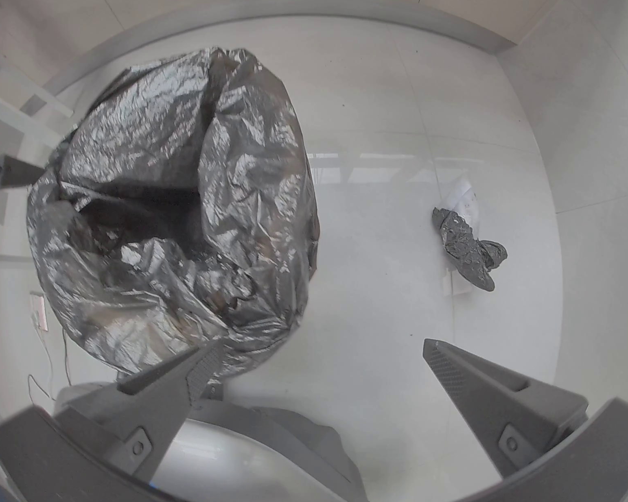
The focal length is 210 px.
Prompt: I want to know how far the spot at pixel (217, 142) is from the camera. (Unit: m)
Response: 0.109 metres from the camera.

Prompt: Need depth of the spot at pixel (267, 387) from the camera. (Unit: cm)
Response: Estimated at 35.7 centimetres.

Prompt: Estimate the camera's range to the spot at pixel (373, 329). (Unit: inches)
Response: 14.7 inches, roughly.

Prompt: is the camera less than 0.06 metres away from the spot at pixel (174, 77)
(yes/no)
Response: No

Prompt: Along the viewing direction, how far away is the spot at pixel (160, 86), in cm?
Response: Maybe 11.8 centimetres.

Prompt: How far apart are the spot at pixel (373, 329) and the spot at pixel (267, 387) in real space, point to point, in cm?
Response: They're about 22.9 centimetres apart.

